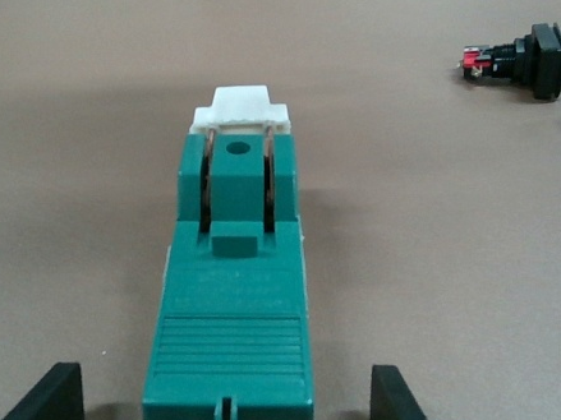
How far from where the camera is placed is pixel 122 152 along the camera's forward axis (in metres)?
0.263

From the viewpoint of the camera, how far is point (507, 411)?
15.5cm

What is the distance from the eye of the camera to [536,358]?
0.170 metres

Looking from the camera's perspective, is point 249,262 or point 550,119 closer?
point 249,262

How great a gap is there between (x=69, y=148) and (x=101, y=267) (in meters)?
0.099

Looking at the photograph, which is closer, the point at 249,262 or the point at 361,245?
the point at 249,262

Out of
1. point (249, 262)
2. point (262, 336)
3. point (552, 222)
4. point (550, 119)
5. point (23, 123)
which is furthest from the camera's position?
point (550, 119)

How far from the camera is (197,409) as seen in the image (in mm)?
122

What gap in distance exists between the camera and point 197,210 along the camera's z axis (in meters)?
0.172

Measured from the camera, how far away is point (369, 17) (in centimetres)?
45.0

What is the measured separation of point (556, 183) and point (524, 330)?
10.5cm

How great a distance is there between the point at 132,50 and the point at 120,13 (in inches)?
3.86

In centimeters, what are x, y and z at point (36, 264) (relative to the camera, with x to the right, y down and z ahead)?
(-9.9, 2.2, 19.6)

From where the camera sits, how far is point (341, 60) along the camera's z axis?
36.8 centimetres

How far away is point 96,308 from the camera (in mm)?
180

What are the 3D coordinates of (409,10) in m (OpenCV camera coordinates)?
(0.121, -0.187, 0.468)

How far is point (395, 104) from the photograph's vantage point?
315mm

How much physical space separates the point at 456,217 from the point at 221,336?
136 mm

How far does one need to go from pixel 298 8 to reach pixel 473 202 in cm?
30.5

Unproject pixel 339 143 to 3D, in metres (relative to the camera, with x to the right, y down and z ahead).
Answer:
(0.032, -0.037, 0.276)

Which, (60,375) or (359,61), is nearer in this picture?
(60,375)

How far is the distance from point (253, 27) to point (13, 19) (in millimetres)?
217

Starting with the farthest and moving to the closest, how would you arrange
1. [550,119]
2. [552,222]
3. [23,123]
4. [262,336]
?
[550,119] → [23,123] → [552,222] → [262,336]
